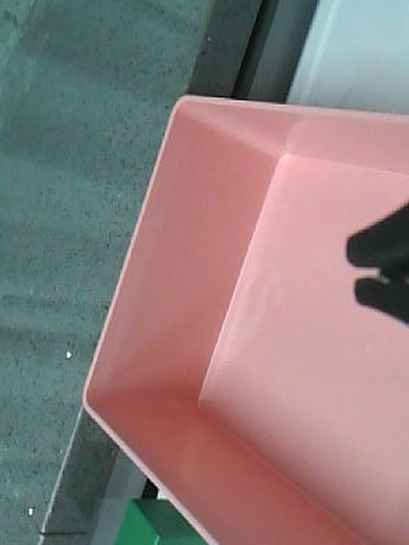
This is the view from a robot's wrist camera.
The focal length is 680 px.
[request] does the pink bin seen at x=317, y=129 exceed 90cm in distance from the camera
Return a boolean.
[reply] false
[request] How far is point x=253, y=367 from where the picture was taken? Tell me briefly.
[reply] I'd estimate 51.4cm.
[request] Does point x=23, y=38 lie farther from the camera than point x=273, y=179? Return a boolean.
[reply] true
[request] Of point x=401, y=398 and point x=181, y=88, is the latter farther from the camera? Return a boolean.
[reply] true
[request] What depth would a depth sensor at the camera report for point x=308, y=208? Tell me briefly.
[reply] 50.5cm from the camera.
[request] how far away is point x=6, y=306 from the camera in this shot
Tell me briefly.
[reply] I'd estimate 70.5cm.
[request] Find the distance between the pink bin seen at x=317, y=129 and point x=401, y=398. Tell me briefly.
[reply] The distance is about 16.8cm.
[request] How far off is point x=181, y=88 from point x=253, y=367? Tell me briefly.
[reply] Best guess: 21.4cm.
